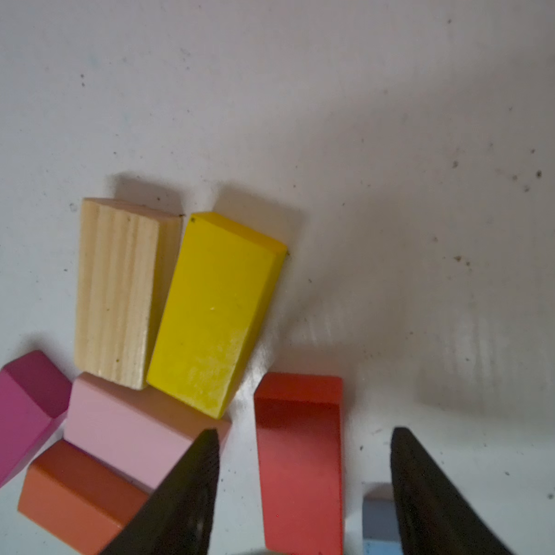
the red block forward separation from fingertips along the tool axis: 1.0 cm
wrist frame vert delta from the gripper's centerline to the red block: 1.9 cm down
